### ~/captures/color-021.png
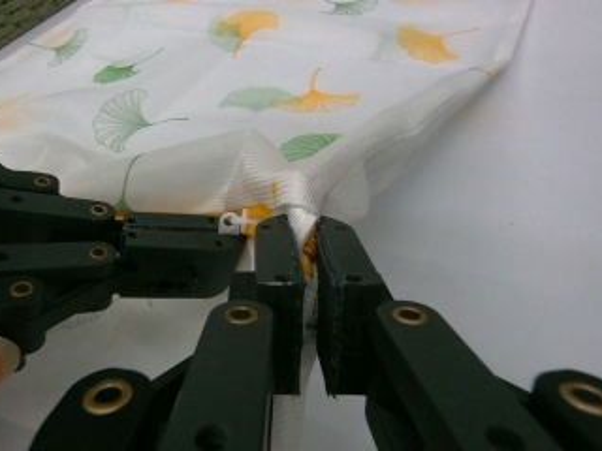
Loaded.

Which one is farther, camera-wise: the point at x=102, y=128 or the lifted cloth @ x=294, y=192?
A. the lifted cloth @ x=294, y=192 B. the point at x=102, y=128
B
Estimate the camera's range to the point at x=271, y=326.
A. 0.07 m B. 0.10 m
A
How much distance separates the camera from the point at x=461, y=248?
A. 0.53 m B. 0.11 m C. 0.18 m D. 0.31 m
C
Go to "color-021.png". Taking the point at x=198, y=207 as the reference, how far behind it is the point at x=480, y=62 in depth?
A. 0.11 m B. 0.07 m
A
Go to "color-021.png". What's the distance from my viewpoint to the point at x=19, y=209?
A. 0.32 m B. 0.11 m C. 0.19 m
B
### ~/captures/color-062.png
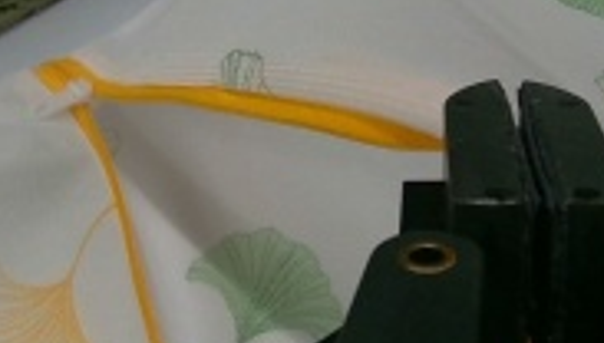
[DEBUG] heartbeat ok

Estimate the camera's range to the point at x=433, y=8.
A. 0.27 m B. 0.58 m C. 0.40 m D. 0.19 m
A
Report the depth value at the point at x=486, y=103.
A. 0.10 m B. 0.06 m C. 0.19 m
A
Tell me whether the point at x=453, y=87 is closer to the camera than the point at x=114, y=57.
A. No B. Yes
B
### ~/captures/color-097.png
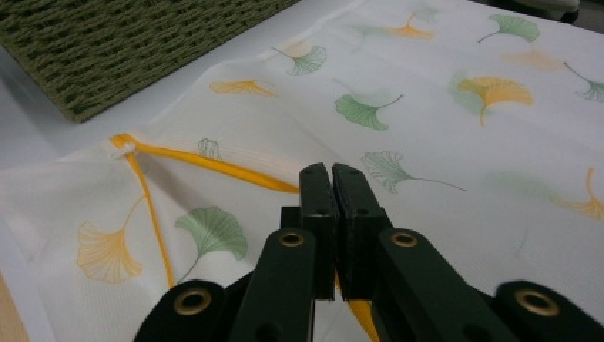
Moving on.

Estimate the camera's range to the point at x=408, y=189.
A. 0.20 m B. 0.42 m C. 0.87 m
A
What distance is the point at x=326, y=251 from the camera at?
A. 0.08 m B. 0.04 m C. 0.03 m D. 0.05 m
A
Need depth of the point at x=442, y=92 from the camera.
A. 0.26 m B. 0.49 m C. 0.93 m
A
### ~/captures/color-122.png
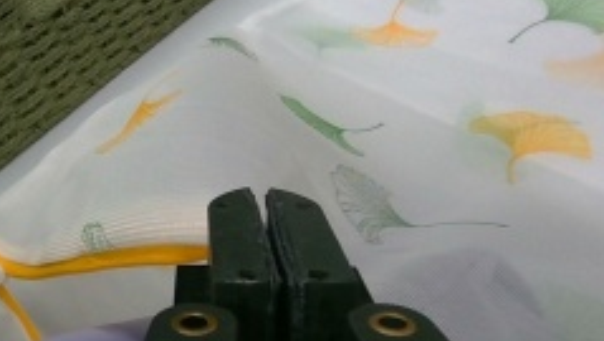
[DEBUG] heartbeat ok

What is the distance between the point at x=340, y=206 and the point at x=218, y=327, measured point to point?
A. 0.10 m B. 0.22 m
B
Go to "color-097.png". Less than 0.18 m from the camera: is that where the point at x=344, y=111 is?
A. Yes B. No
B
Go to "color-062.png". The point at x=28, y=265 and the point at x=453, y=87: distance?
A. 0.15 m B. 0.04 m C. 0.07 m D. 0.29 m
A
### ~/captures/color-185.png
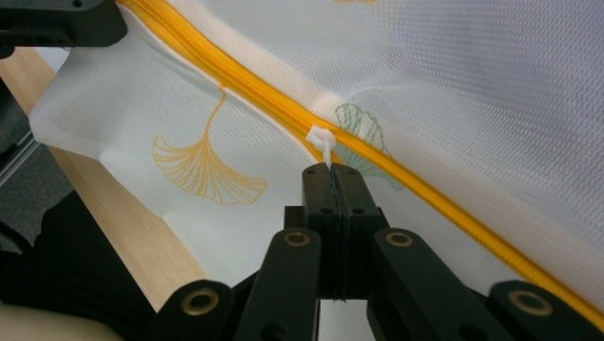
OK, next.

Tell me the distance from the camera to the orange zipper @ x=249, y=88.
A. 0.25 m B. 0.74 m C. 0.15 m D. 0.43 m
C
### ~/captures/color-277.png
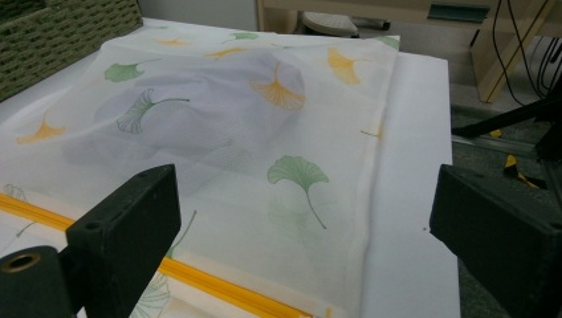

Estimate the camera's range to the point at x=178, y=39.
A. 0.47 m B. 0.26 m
A
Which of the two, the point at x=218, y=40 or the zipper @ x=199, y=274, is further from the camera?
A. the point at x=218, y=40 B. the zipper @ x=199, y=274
A
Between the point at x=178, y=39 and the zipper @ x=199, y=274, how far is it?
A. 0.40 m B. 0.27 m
A
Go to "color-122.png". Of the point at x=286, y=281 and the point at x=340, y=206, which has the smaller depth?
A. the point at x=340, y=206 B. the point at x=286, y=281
B
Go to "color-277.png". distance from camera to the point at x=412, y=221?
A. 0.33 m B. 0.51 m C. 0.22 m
C
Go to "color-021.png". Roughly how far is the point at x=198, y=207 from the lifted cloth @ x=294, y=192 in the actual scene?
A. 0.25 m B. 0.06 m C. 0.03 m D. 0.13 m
B
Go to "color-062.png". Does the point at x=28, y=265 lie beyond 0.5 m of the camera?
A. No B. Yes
A
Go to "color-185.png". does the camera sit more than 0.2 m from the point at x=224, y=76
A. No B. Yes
A
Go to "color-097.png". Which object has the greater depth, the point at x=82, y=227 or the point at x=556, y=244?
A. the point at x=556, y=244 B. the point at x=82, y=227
B
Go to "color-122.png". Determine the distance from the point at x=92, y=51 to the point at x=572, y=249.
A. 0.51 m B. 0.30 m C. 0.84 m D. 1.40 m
B
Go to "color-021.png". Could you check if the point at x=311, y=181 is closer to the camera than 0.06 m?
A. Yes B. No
B
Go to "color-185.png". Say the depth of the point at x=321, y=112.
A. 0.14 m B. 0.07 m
A
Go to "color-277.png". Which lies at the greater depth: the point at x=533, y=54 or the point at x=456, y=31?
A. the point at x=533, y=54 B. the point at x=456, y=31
B
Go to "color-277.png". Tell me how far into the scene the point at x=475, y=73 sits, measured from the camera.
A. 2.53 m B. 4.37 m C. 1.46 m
C
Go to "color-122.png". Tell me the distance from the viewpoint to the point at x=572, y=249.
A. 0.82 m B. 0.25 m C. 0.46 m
B
